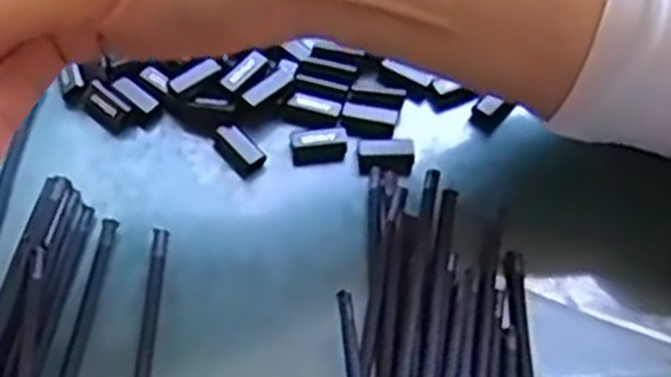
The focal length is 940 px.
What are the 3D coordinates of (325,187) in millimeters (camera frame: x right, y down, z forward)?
(-4, 0, 326)

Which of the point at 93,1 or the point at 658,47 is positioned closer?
the point at 93,1

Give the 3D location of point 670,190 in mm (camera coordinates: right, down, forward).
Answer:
(107, 0, 318)

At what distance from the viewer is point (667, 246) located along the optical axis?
325 mm

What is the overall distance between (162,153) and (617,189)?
15.4 centimetres

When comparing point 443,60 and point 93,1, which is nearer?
point 93,1

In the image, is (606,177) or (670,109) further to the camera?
(606,177)

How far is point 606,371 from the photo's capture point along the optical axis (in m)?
0.298

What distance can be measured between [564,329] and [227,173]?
0.395 ft

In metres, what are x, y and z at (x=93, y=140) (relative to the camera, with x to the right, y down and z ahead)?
(-0.086, -0.017, 0.329)

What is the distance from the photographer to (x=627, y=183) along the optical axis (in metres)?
0.323

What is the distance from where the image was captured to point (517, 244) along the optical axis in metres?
0.342

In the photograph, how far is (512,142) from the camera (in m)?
0.332

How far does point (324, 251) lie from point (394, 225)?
2.6cm

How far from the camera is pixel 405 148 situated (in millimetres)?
326

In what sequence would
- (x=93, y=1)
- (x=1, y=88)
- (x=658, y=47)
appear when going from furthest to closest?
(x=658, y=47) > (x=1, y=88) > (x=93, y=1)

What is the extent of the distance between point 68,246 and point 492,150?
149 millimetres

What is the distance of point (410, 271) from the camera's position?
0.980 feet

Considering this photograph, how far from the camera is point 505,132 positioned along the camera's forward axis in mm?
334

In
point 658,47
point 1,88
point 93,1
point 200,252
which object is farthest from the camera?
point 200,252

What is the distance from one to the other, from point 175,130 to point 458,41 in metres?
0.116

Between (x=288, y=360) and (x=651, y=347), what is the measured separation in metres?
0.112
